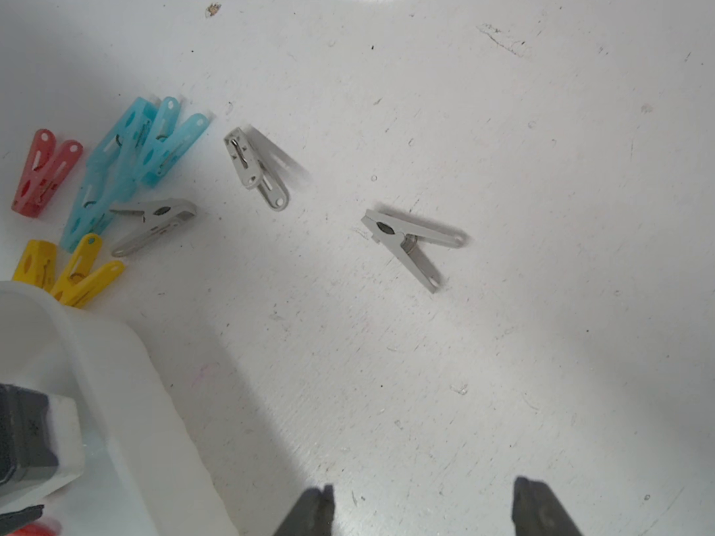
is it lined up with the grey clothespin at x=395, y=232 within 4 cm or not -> Yep.
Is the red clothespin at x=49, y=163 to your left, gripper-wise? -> Yep.
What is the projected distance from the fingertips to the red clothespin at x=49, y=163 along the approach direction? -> 21.9 cm from the fingertips.
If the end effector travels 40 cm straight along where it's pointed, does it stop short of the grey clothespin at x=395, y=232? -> Nope.
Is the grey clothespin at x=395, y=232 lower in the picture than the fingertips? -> Nope.
